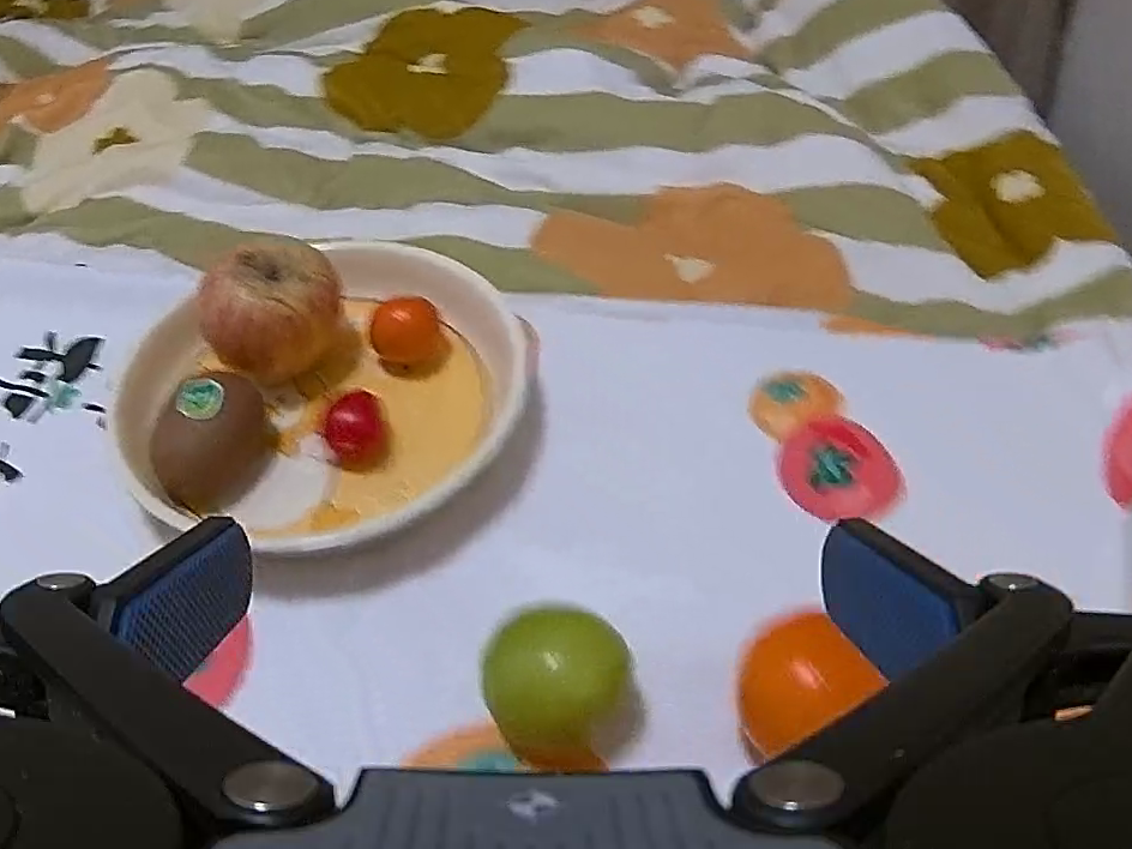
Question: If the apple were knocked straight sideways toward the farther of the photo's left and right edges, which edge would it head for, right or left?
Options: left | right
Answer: right

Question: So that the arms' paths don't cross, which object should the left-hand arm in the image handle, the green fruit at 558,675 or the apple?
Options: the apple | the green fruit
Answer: the apple

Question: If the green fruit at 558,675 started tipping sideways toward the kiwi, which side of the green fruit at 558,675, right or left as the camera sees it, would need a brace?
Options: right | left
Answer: left

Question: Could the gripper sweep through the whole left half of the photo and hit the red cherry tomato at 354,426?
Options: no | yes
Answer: yes

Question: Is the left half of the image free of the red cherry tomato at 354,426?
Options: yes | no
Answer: no

